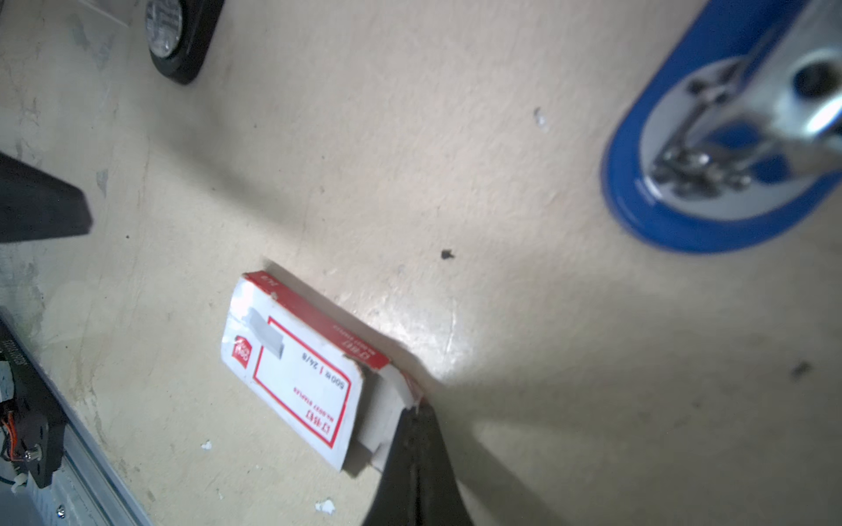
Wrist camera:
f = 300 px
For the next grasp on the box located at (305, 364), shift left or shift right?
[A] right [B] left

B

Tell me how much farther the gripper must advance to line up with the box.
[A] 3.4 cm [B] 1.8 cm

B

